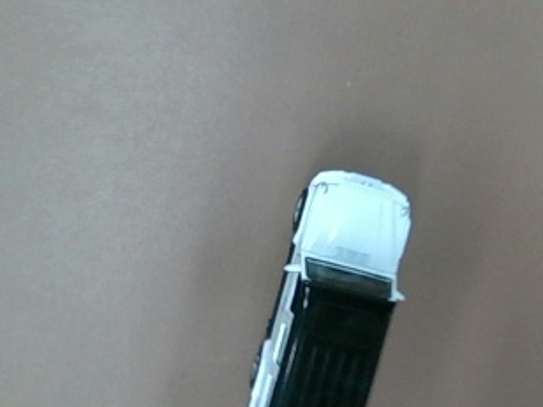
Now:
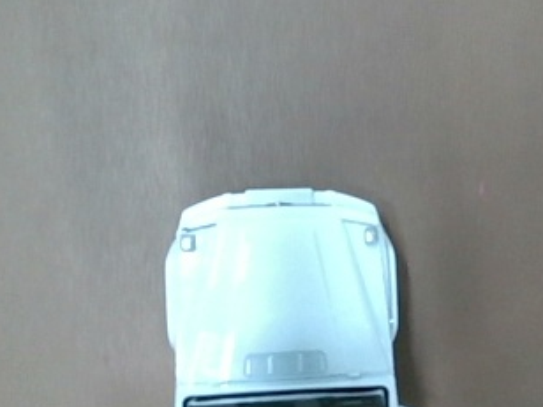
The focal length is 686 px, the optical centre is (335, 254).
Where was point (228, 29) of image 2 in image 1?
out of view
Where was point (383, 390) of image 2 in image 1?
moved
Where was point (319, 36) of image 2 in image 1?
out of view
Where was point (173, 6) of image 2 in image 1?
out of view
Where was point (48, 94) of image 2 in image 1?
out of view
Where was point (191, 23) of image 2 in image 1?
out of view
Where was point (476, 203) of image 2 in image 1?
out of view
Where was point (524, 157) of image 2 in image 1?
out of view
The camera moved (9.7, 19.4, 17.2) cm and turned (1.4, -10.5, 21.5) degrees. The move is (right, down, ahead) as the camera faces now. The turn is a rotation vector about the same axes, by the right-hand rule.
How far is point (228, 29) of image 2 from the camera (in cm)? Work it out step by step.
In image 1: out of view, so can't triangulate
Estimated depth ≈ 17.0 cm
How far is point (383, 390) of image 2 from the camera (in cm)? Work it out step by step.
In image 1: it moved, so can't triangulate
Estimated depth ≈ 14.0 cm
